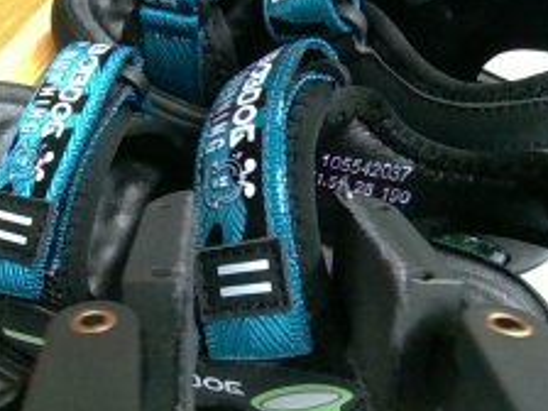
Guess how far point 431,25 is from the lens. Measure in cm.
17.3 centimeters.
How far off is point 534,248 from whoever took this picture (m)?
0.126 meters.
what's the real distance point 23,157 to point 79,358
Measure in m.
0.069 meters.
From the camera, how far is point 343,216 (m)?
0.091 meters.
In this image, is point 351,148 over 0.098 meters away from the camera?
Yes.
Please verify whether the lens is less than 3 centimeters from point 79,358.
No.
